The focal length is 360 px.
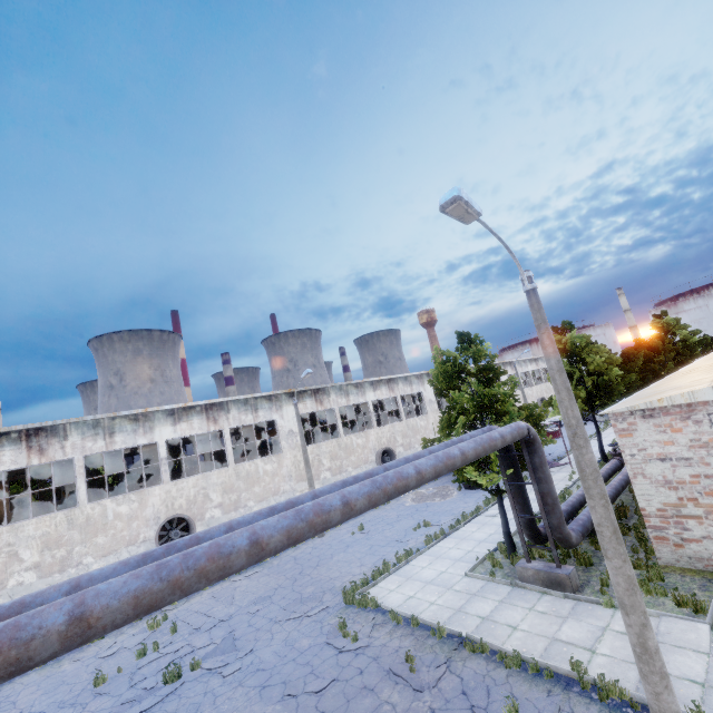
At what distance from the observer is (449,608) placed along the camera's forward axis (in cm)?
1177

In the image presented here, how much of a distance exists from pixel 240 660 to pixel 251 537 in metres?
9.38

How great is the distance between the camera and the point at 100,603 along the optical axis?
4.33 metres

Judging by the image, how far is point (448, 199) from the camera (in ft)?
20.9

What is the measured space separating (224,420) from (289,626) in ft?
48.9

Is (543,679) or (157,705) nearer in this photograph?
(543,679)

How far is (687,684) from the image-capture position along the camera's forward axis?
24.0 feet

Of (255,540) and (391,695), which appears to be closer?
(255,540)

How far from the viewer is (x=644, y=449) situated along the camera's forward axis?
461 inches

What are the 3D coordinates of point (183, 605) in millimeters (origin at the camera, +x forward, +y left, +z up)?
(16797, 8162, -11732)

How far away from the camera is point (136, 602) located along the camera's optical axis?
4.52m

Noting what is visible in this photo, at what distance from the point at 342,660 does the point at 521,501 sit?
7717 millimetres

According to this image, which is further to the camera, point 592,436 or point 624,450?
point 592,436

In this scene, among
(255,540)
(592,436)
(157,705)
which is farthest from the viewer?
(592,436)

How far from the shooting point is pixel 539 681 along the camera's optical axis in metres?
8.18

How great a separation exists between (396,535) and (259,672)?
10.4 m

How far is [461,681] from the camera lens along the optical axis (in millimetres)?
8688

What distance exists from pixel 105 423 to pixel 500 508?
21.5 metres

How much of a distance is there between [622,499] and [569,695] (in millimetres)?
13069

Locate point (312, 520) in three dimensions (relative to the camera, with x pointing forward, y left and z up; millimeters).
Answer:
(6312, 779, -2910)

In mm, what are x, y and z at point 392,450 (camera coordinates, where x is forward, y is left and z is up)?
(33375, -3390, -8813)

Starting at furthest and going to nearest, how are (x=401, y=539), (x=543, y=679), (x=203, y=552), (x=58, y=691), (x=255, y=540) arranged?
1. (x=401, y=539)
2. (x=58, y=691)
3. (x=543, y=679)
4. (x=255, y=540)
5. (x=203, y=552)

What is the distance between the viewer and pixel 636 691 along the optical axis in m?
7.41
